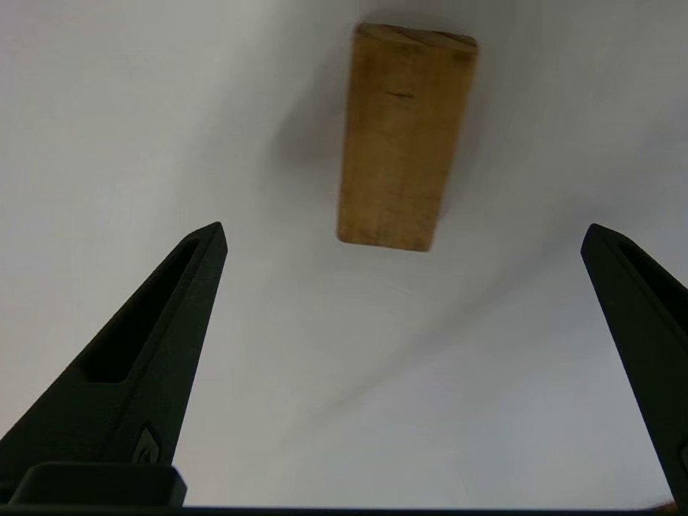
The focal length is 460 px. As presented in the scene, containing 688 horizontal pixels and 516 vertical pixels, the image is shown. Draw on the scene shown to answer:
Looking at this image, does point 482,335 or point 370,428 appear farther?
point 370,428

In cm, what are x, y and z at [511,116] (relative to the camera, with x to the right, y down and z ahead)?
(5.9, -5.0, 16.1)

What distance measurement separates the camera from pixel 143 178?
0.188 metres

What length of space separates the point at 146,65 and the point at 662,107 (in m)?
0.179

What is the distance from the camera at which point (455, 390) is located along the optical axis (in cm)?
24.3

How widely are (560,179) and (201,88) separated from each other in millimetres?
136

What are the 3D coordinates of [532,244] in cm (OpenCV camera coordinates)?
(7.9, -0.6, 19.0)

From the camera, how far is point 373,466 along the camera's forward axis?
288 millimetres

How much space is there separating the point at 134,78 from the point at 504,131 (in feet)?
0.438

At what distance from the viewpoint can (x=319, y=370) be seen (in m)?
0.243

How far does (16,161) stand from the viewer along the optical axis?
0.189 metres

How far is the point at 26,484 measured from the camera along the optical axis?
6.0 centimetres

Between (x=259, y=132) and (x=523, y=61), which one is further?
(x=259, y=132)

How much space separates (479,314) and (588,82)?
4.19 inches

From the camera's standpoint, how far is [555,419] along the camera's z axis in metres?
0.248

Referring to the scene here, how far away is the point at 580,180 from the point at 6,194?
234 millimetres

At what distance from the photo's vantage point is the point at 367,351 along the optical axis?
0.232 m

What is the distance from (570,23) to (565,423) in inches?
7.99

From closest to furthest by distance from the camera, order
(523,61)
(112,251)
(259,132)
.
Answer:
(523,61), (259,132), (112,251)

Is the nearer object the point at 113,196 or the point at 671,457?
the point at 671,457

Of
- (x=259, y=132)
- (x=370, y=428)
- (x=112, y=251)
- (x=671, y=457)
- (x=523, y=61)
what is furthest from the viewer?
(x=370, y=428)

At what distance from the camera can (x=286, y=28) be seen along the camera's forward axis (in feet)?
0.498

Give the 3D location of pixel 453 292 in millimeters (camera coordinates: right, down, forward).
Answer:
(49, 15, 207)
